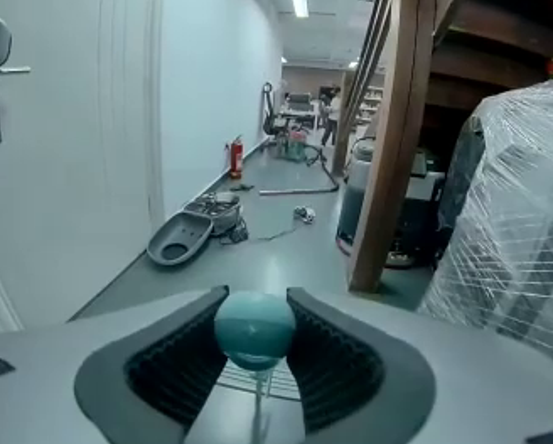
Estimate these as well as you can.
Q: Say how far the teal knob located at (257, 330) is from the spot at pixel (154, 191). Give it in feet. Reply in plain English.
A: I get 5.8ft.
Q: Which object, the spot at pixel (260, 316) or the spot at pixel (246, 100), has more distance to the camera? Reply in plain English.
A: The farther one is the spot at pixel (246, 100).
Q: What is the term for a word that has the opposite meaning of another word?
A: An antonym
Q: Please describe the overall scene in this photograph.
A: The view looks down a corridor-like space with a smooth floor, a pale wall and door on the left, and wooden beams on the right. A red fire extinguisher, a grey basin-like object, cables and a hose lie along the floor, while a bulky item wrapped in clear plastic stands at the right. In the foreground, a teal rounded object sits between two dark gripper fingers, and a person is visible in the background.
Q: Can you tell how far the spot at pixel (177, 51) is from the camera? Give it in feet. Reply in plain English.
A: Approximately 5.0ft.
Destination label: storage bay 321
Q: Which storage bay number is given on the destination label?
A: Storage bay 321
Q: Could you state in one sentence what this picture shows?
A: The picture shows a gripper with a teal rounded object between its dark fingers, facing an indoor passage with equipment and cables on the floor.
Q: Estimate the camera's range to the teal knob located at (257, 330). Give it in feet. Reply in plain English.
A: That's 0.3ft.
